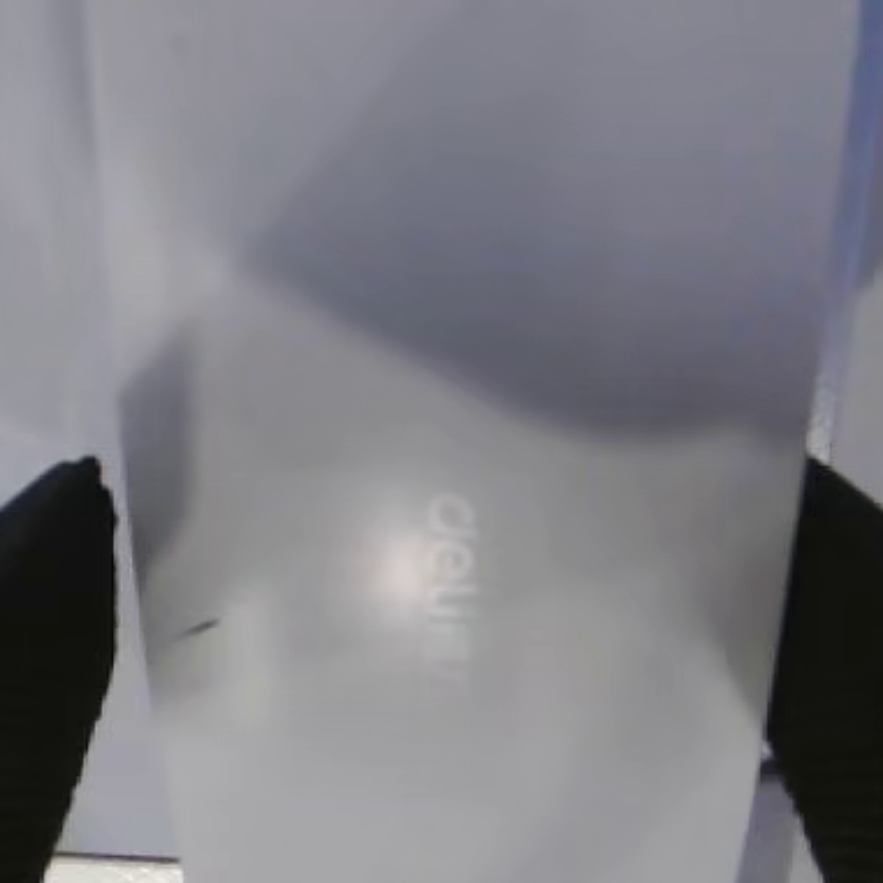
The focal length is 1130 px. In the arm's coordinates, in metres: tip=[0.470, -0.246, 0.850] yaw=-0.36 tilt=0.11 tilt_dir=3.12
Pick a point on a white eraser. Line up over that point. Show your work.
White eraser: pixel (464, 353)
Going straight down, the gripper lands at: (423, 527)
Offset right in the image ~ 0.004 m
Offset up in the image ~ 0.028 m
Image right, in the arm's axes = (cos(yaw), sin(yaw)) = (cos(-0.36), sin(-0.36)) = (0.936, -0.352)
Image up, in the arm's axes = (-sin(yaw), cos(yaw)) = (0.352, 0.936)
Move = offset right * image right + offset up * image up = 0.004 * (0.936, -0.352) + 0.028 * (0.352, 0.936) = (0.014, 0.025) m
Goal = tip + move = (0.470, -0.246) + (0.014, 0.025) = (0.484, -0.221) m
Distance to move = sqrt(0.014**2 + 0.025**2) = 0.029 m
Lined up to begin with (within 0.02 m)? 0.029 >= 0.02, so no
